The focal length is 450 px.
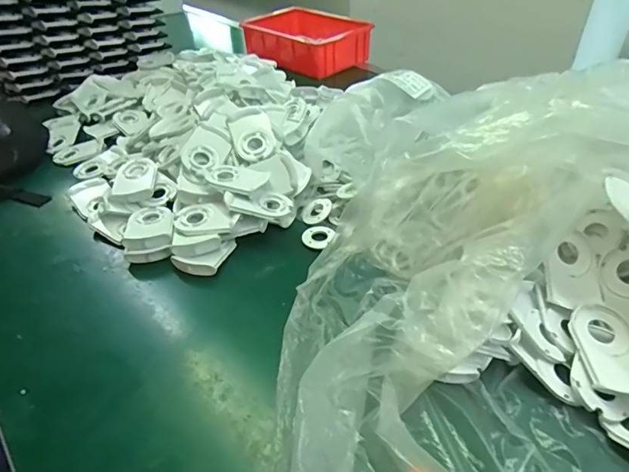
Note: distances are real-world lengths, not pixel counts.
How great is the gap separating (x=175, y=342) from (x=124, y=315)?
2.72 inches

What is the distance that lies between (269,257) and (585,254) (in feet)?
1.151

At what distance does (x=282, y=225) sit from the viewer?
1.989 ft

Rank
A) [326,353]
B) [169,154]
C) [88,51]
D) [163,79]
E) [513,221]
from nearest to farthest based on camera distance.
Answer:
[326,353] < [513,221] < [169,154] < [163,79] < [88,51]

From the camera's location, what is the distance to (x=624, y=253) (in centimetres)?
43.4

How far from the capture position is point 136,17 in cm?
105.8

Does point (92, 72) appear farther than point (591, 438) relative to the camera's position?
Yes

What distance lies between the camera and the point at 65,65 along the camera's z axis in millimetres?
1002

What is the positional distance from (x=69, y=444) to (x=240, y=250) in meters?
0.277

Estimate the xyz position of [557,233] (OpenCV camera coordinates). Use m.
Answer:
(0.244, -0.003, 0.448)

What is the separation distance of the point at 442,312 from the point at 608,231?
0.213m

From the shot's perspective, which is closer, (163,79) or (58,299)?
(58,299)

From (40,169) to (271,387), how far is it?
601 millimetres

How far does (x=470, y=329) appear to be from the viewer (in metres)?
0.384

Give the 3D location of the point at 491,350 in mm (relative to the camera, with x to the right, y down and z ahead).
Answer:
(163, 106, 411)

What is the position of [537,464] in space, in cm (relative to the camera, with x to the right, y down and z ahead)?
(17.4, 17.8, 34.7)

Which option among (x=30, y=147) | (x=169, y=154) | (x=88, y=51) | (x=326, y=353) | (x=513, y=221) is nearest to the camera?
(x=326, y=353)

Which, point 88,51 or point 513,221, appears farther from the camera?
point 88,51

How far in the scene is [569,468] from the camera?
1.159 feet

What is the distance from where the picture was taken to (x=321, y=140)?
0.632m

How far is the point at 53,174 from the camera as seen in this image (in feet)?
2.543

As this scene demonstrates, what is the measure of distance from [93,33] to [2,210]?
0.556 m

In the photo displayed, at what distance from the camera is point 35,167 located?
75.8 cm
